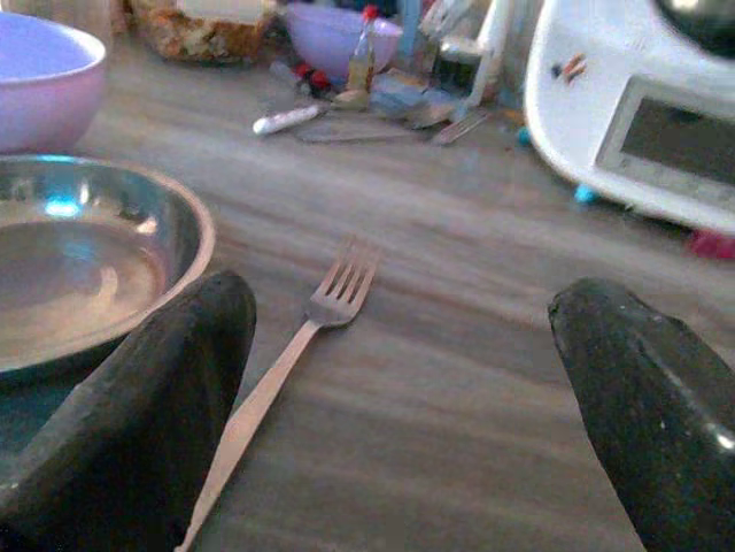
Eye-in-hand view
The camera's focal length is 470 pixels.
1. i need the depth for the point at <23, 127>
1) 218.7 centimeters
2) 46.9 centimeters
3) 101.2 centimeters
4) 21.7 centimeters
4
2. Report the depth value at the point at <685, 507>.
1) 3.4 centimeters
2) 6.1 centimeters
2
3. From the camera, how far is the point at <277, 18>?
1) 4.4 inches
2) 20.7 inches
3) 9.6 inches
2
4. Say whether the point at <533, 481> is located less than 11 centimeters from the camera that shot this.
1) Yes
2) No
2
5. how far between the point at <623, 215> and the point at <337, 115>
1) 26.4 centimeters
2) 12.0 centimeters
1
